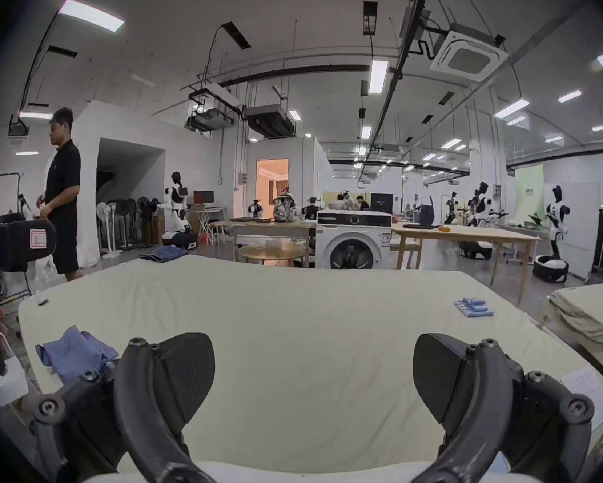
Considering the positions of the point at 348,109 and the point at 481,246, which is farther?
the point at 348,109

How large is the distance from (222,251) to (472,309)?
13.299 feet

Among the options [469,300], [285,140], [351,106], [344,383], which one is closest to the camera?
[344,383]

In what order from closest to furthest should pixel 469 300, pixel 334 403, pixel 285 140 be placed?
pixel 334 403, pixel 469 300, pixel 285 140

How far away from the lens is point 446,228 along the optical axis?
147.8 cm

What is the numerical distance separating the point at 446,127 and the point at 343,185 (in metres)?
5.28

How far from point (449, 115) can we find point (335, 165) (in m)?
5.31

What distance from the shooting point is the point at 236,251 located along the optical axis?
216.2cm

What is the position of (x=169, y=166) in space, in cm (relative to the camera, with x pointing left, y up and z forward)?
(354.0, 198.5, 459.5)

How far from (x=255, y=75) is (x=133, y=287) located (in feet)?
15.70

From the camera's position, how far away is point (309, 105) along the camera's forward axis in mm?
7770

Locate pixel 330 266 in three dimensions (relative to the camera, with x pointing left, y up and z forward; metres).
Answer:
(-0.237, -0.210, 1.695)

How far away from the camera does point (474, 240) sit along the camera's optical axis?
1.36 meters

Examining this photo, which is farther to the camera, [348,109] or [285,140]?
[348,109]

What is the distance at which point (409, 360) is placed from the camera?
40.4 centimetres

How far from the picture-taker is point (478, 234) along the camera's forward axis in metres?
1.36

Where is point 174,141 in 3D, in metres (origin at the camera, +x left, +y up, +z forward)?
(3.530, 2.721, 4.594)

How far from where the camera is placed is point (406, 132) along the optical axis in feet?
25.90

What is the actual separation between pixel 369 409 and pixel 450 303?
1.913ft

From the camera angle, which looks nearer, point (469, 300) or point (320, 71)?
point (469, 300)

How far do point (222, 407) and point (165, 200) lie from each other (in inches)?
173.21

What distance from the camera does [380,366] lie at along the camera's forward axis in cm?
40.3

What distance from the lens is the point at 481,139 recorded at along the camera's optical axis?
4337 mm
